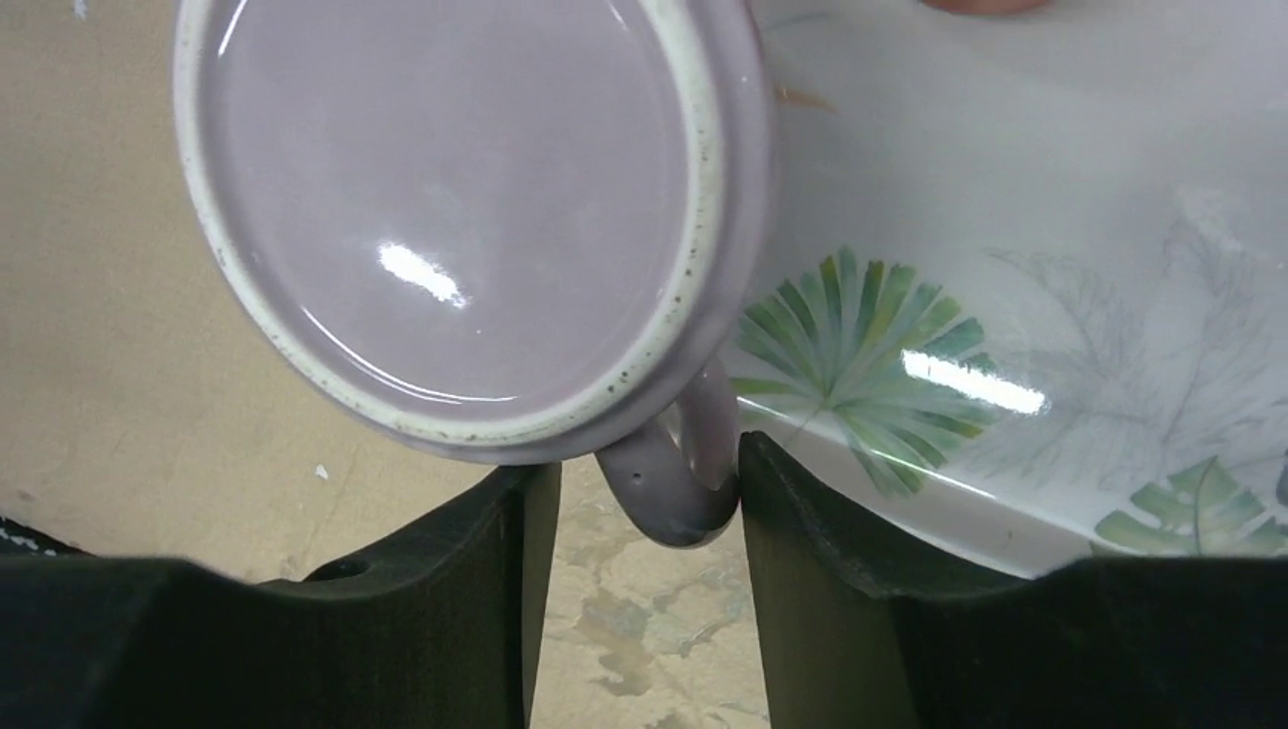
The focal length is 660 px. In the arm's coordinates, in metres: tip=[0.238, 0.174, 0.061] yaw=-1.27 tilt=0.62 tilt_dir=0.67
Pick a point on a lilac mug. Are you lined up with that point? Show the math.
Lilac mug: pixel (480, 166)
Where the gripper would land if lowered vertically: (649, 442)
Error right in the picture ≈ -0.014 m
Error up in the picture ≈ 0.061 m
Picture right, in the arm's axes = (cos(yaw), sin(yaw)) = (cos(-1.27), sin(-1.27)) = (0.296, -0.955)
Picture up, in the arm's axes = (-sin(yaw), cos(yaw)) = (0.955, 0.296)
Move = error right · picture right + error up · picture up = -0.014 · (0.296, -0.955) + 0.061 · (0.955, 0.296) = (0.054, 0.031) m
Target = tip + move = (0.238, 0.174) + (0.054, 0.031) = (0.292, 0.205) m
Distance to move = √(0.054² + 0.031²) = 0.062 m
Lined up (within 0.02 m)? 0.062 ≥ 0.02, so no
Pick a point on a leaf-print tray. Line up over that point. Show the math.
Leaf-print tray: pixel (1007, 350)
Where the gripper would land if lowered vertically: (649, 442)
Error right in the picture ≈ 0.083 m
Error up in the picture ≈ 0.014 m
Picture right, in the arm's axes = (cos(yaw), sin(yaw)) = (cos(-1.27), sin(-1.27)) = (0.296, -0.955)
Picture up, in the arm's axes = (-sin(yaw), cos(yaw)) = (0.955, 0.296)
Move = error right · picture right + error up · picture up = 0.083 · (0.296, -0.955) + 0.014 · (0.955, 0.296) = (0.038, -0.075) m
Target = tip + move = (0.238, 0.174) + (0.038, -0.075) = (0.276, 0.099) m
Distance to move = √(0.038² + (-0.075)²) = 0.084 m
Already lined up (within 0.02 m)? 0.084 ≥ 0.02, so no
